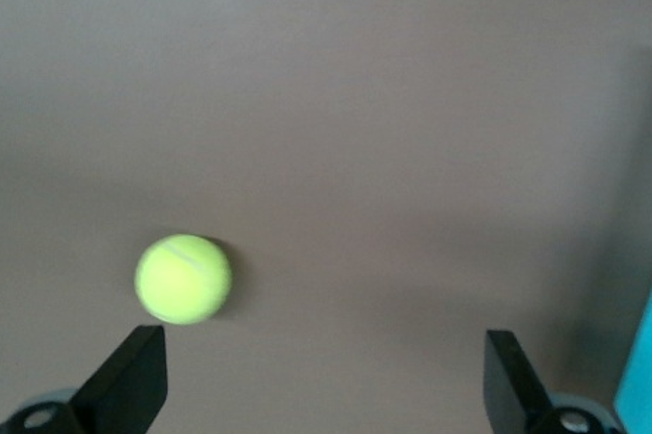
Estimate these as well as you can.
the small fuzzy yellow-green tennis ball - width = 2.9 in.
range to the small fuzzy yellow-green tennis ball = 16.5 in.
